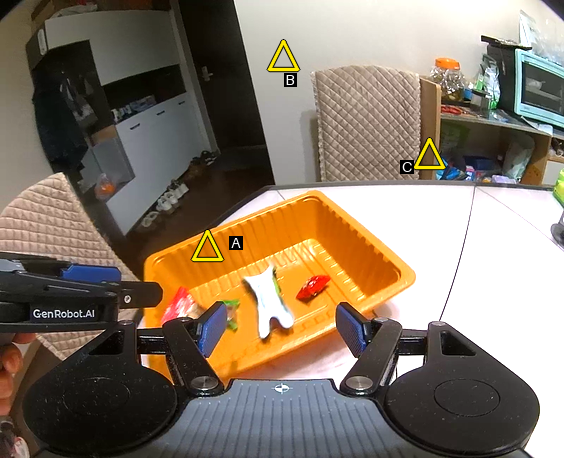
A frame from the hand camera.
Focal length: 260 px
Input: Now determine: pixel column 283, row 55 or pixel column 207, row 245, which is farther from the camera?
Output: pixel column 283, row 55
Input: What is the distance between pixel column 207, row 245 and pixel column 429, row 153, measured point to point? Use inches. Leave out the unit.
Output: 35.4
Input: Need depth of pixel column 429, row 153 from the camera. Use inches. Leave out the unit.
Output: 33.4
